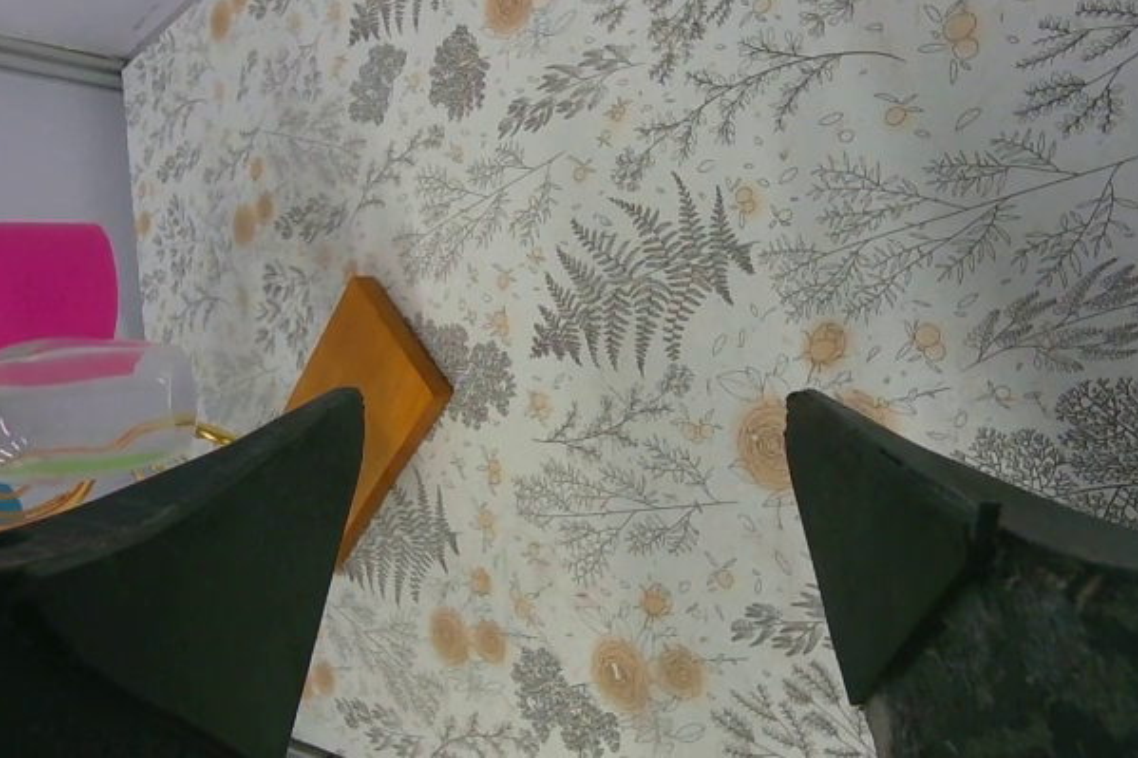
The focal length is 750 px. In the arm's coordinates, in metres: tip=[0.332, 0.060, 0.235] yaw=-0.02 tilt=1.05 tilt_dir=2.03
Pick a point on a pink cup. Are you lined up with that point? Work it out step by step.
Pink cup: pixel (40, 282)
Spot straight below the gripper: (905, 351)
Offset right in the image ~ -0.376 m
Offset up in the image ~ 0.035 m
Image right, in the arm's axes = (cos(yaw), sin(yaw)) = (cos(-0.02), sin(-0.02)) = (1.000, -0.020)
Image up, in the arm's axes = (-sin(yaw), cos(yaw)) = (0.020, 1.000)
Move = offset right * image right + offset up * image up = -0.376 * (1.000, -0.020) + 0.035 * (0.020, 1.000) = (-0.375, 0.043) m
Target = tip + move = (0.332, 0.060) + (-0.375, 0.043) = (-0.043, 0.103) m
Length of the move = sqrt((-0.375)**2 + 0.043**2) = 0.377 m
Lined up (within 0.02 m)? 0.377 >= 0.02, so no
